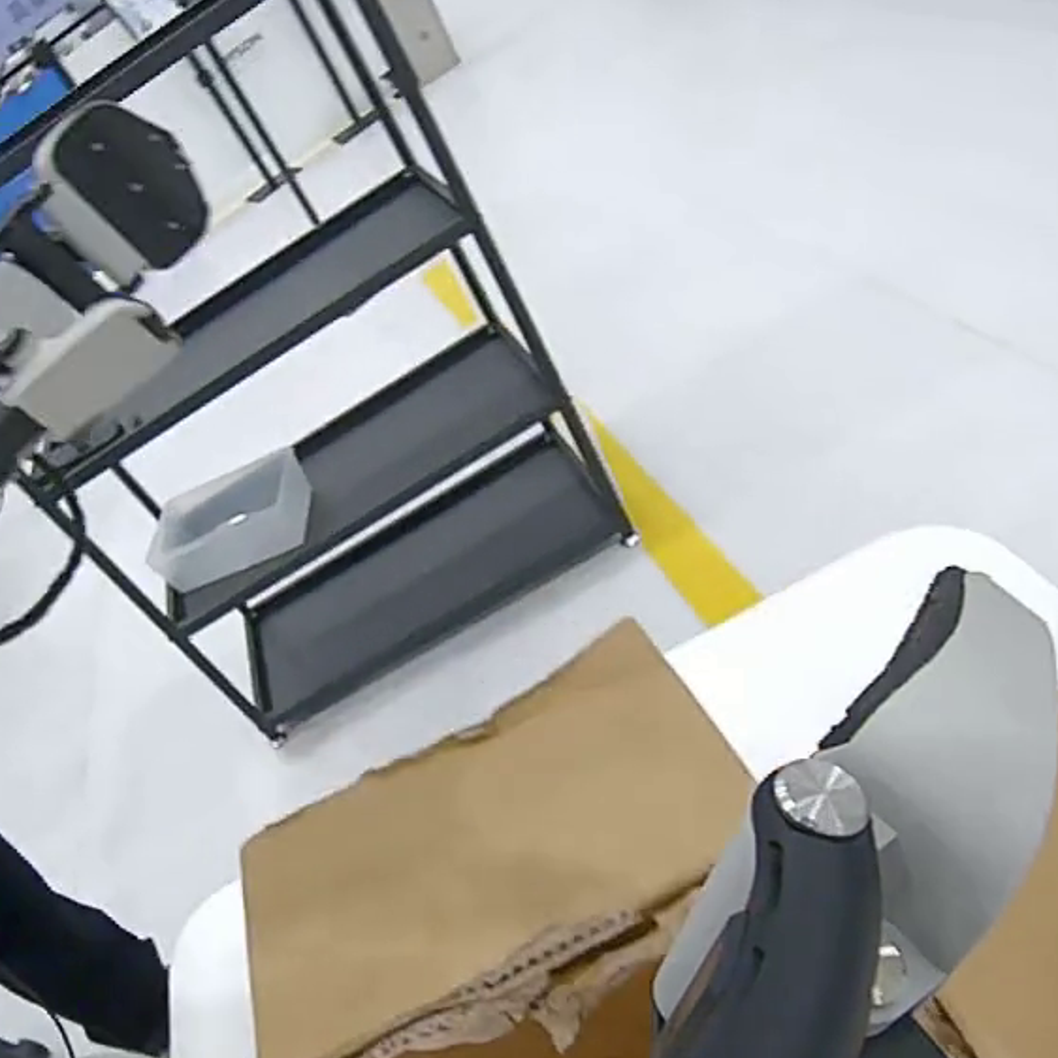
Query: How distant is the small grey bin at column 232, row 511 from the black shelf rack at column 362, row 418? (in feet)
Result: 1.0
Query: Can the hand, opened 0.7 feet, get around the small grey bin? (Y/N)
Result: N.
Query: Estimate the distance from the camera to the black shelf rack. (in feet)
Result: 5.6
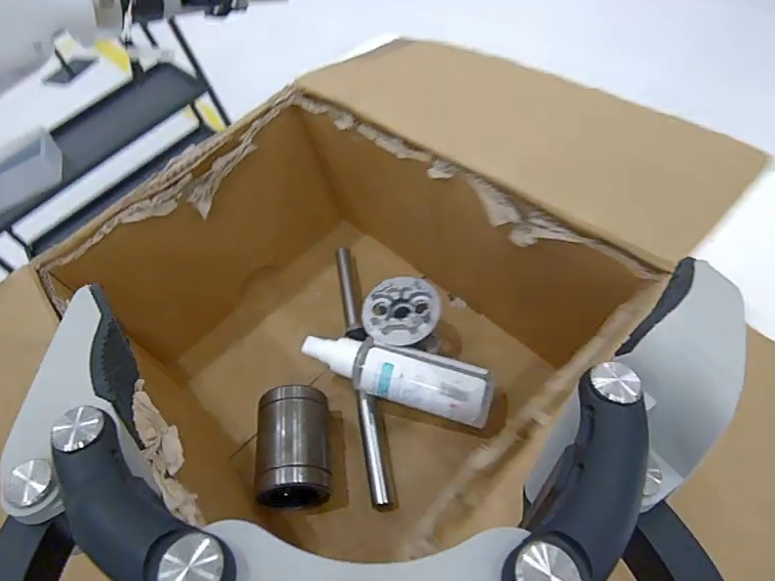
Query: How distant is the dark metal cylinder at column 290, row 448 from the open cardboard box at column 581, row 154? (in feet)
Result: 0.8
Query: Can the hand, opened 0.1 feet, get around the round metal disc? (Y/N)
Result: N.
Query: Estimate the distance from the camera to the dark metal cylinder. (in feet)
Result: 1.1
